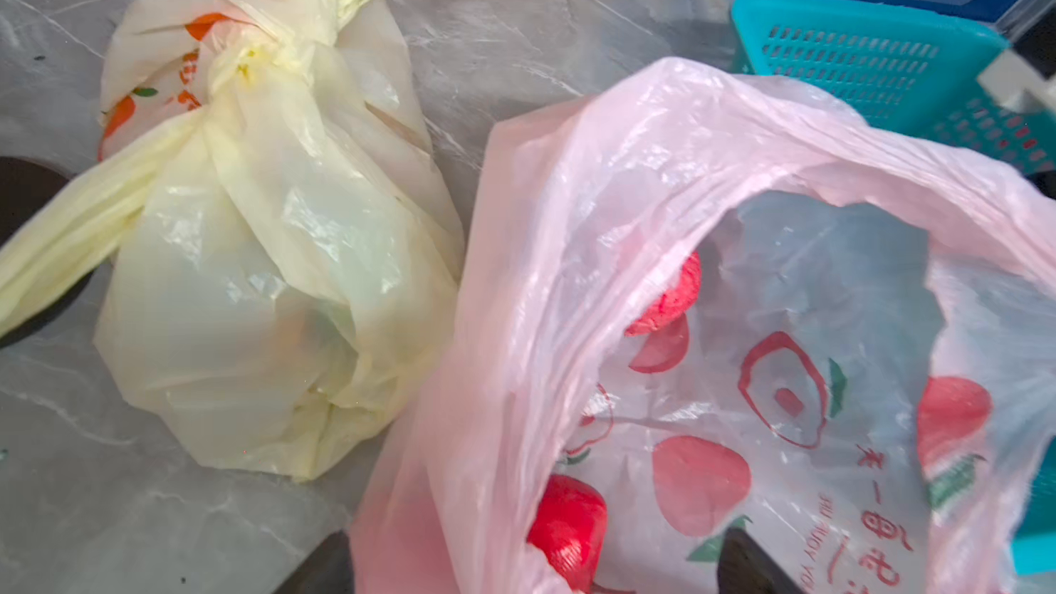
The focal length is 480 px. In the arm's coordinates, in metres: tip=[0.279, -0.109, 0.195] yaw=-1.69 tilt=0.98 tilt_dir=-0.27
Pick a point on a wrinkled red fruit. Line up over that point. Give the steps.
Wrinkled red fruit: pixel (567, 534)
Going straight down, the gripper lands at: (467, 557)
Offset right in the picture ≈ 0.041 m
Offset up in the picture ≈ 0.008 m
Picture right, in the arm's axes = (cos(yaw), sin(yaw)) = (cos(-1.69), sin(-1.69)) = (-0.119, -0.993)
Picture up, in the arm's axes = (-sin(yaw), cos(yaw)) = (0.993, -0.119)
Move = offset right × picture right + offset up × picture up = 0.041 × (-0.119, -0.993) + 0.008 × (0.993, -0.119) = (0.003, -0.042) m
New position = tip + move = (0.279, -0.109) + (0.003, -0.042) = (0.282, -0.151) m
Length of the move = √(0.003² + (-0.042)²) = 0.042 m
Lined up before the move (within 0.02 m)? 0.042 ≥ 0.02, so no
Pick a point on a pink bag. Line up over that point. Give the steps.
Pink bag: pixel (738, 439)
Going straight down, the gripper lands at: (467, 557)
Offset right in the picture ≈ 0.149 m
Offset up in the picture ≈ 0.055 m
Picture right, in the arm's axes = (cos(yaw), sin(yaw)) = (cos(-1.69), sin(-1.69)) = (-0.119, -0.993)
Picture up, in the arm's axes = (-sin(yaw), cos(yaw)) = (0.993, -0.119)
Move = offset right × picture right + offset up × picture up = 0.149 × (-0.119, -0.993) + 0.055 × (0.993, -0.119) = (0.037, -0.155) m
New position = tip + move = (0.279, -0.109) + (0.037, -0.155) = (0.316, -0.264) m
Length of the move = √(0.037² + (-0.155)²) = 0.159 m
Lined up before the move (within 0.02 m)? 0.159 ≥ 0.02, so no
